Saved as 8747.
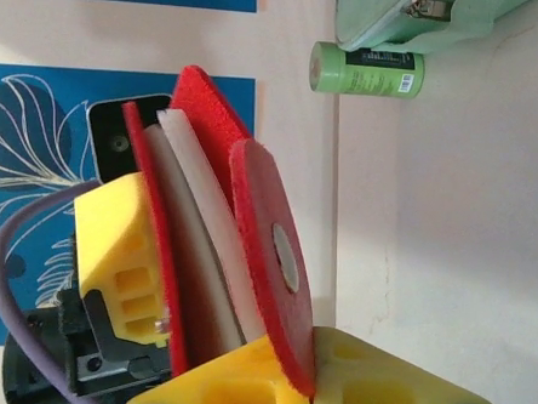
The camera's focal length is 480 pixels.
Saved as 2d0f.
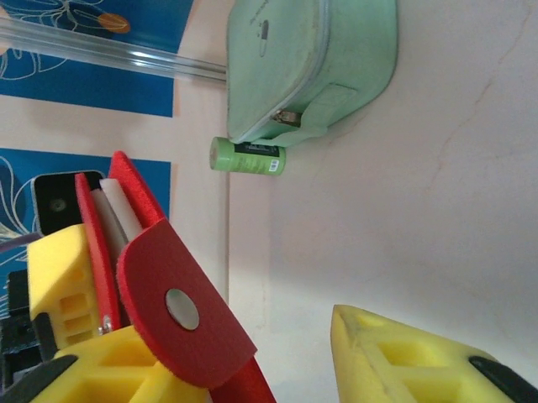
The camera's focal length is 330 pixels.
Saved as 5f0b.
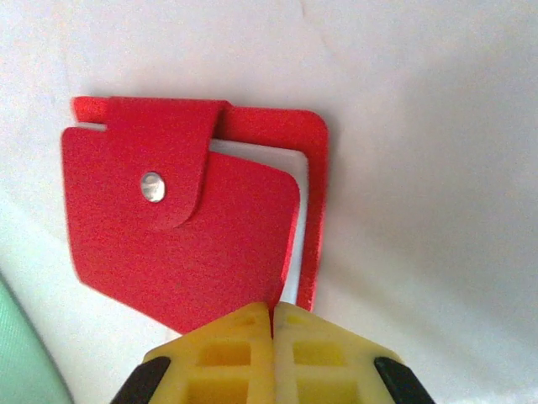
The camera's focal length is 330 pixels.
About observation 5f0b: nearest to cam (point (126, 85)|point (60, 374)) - point (126, 85)
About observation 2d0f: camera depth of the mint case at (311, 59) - 27.9 centimetres
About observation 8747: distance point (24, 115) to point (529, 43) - 67.2 centimetres
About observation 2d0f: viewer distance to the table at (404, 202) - 28.9 centimetres
